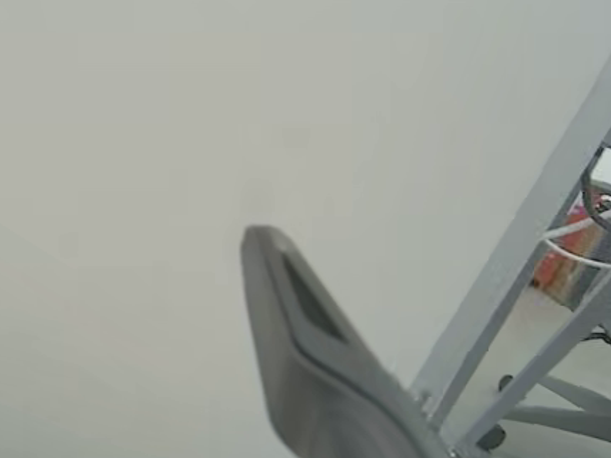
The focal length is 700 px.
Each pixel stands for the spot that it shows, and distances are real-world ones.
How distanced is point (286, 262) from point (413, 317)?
542mm

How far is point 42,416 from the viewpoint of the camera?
566mm

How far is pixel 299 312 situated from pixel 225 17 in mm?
438

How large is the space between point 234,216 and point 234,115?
3.11 inches

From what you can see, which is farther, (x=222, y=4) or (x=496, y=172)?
(x=496, y=172)

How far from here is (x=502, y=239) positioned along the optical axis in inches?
24.75

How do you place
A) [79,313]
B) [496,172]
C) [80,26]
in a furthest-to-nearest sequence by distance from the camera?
[496,172]
[79,313]
[80,26]

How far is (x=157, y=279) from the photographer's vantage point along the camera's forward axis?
21.69 inches

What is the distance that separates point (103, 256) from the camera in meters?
0.532

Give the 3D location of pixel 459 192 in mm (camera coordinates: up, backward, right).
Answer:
(29, -599, 111)

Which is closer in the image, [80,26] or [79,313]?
[80,26]

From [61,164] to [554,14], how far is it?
355 mm

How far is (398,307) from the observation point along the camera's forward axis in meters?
0.623

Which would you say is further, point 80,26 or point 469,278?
point 469,278

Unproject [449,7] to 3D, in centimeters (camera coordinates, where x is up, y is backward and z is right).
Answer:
(15.2, -52.3, 9.4)

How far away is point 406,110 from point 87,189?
9.57 inches

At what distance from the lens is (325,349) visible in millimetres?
88

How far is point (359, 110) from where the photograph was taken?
550 mm

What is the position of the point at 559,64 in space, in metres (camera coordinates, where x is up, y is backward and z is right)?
(0.116, -0.555, 0.169)

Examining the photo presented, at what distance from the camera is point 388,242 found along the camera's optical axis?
1.960ft

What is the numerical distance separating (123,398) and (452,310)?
0.912ft

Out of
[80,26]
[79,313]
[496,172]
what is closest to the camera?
[80,26]

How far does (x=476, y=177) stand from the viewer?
598 millimetres
